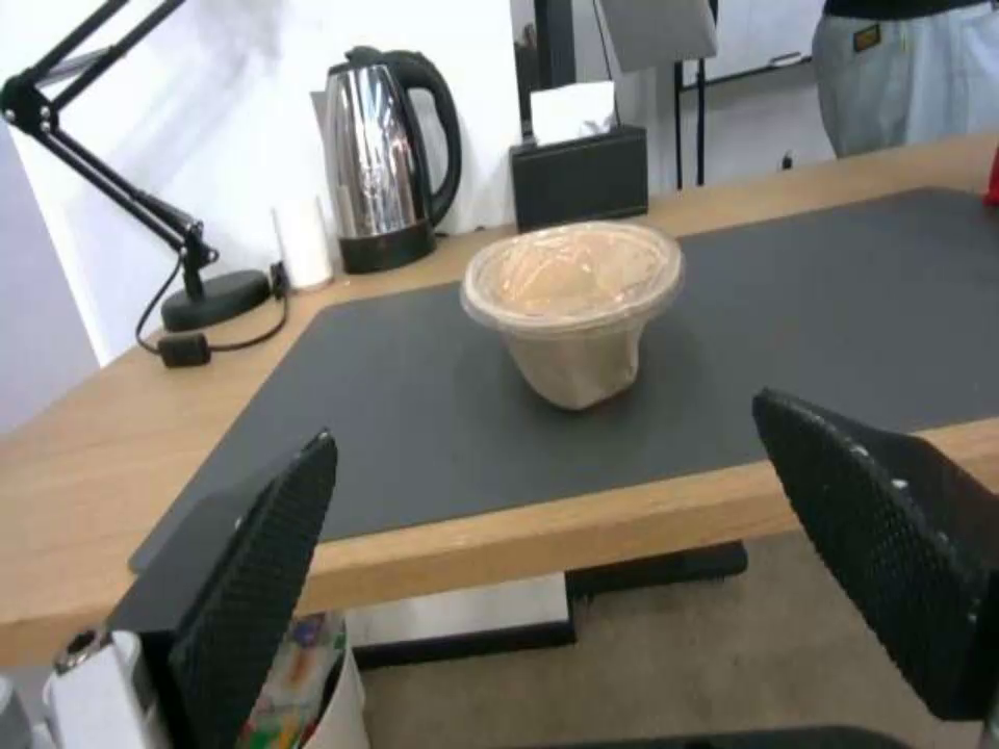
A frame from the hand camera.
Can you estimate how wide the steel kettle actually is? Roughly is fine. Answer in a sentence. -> The estimated width of the steel kettle is 0.20m.
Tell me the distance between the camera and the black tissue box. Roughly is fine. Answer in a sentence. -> The camera's distance to the black tissue box comes out to 0.73m.
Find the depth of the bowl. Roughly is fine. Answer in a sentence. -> In camera coordinates, the bowl has a depth of 0.42m.
